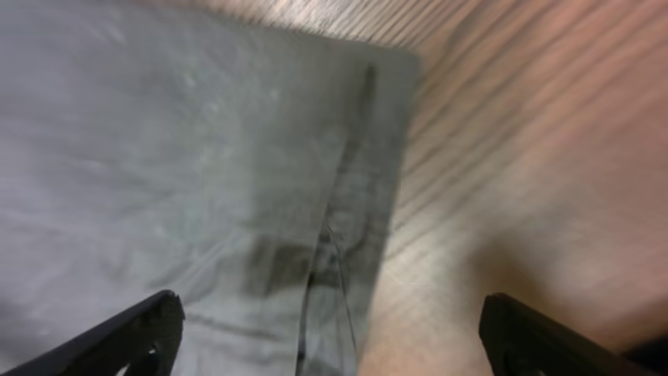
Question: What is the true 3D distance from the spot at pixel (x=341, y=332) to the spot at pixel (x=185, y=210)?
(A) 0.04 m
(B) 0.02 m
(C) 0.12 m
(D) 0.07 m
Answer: C

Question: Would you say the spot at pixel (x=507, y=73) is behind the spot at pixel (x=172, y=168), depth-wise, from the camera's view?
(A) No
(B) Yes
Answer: A

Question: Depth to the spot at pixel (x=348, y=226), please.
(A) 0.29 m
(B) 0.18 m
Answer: B

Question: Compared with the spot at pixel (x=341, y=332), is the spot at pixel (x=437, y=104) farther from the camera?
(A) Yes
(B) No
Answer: B

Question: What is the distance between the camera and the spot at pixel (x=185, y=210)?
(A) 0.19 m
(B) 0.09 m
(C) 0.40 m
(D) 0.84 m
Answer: A

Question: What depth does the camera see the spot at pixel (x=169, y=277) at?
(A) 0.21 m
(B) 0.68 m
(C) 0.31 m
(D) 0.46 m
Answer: A

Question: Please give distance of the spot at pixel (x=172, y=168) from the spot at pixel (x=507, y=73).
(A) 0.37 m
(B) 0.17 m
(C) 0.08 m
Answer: B

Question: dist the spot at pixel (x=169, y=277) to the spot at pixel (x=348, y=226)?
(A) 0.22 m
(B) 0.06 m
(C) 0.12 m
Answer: C

